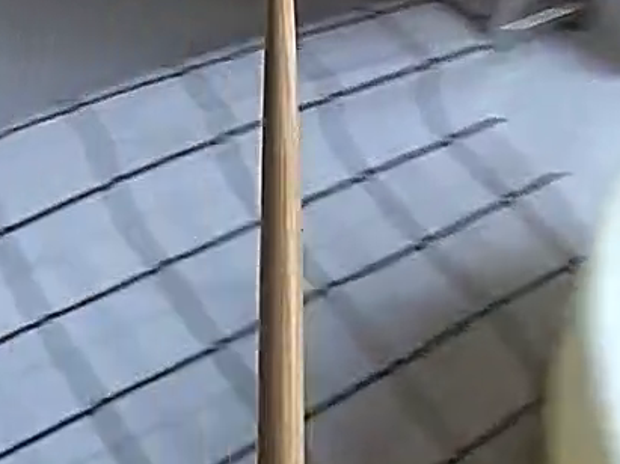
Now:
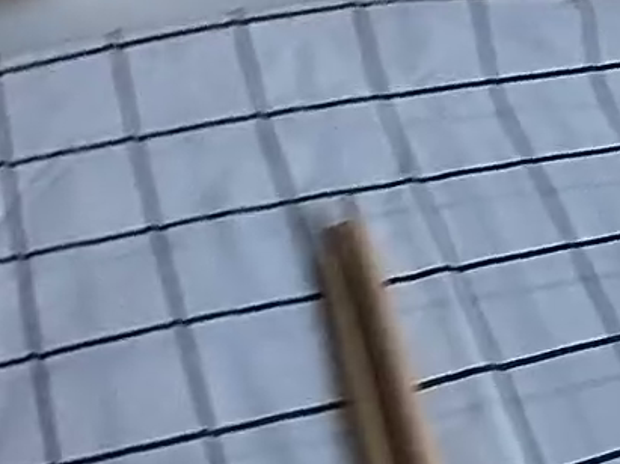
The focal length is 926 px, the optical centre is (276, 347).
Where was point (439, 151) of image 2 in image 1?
out of view
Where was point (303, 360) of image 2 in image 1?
out of view
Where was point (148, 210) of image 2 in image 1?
out of view
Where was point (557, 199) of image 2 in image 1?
out of view
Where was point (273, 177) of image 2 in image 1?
out of view
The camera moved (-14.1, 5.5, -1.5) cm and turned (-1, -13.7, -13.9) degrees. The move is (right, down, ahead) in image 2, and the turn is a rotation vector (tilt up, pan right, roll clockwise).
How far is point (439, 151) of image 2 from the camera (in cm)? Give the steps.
Match in image 1: out of view, so can't triangulate
Depth ≈ 33.5 cm
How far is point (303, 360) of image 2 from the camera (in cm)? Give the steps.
Match in image 1: out of view, so can't triangulate
Depth ≈ 28.9 cm
